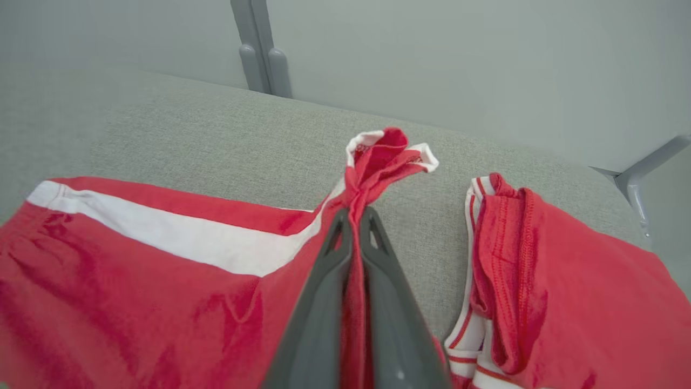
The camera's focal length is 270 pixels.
Input: Report the depth value at the point at <611, 337>. Measure in cm. Format: JSON
Output: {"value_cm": 16.5}
Input: Report the depth value at the point at <117, 292>. Measure in cm. Format: JSON
Output: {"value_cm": 16.1}
Input: Report the depth value at the point at <87, 30>. Measure in cm. Format: JSON
Output: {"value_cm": 61.8}
Input: Report the depth value at the point at <316, 173>. Measure in cm. Format: JSON
Output: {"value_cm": 26.0}
Input: Report the depth value at the point at <75, 214>. Measure in cm. Format: JSON
Output: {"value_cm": 19.2}
Input: Report the depth value at the point at <522, 102>. Measure in cm. Format: JSON
Output: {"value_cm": 56.6}
Input: What is the depth value of the point at <500, 27>? Measure in cm. Format: JSON
Output: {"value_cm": 45.6}
Input: Can you measure the point at <316, 173> to the point at <87, 30>? Measure in cm. Format: JSON
Output: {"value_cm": 80.2}
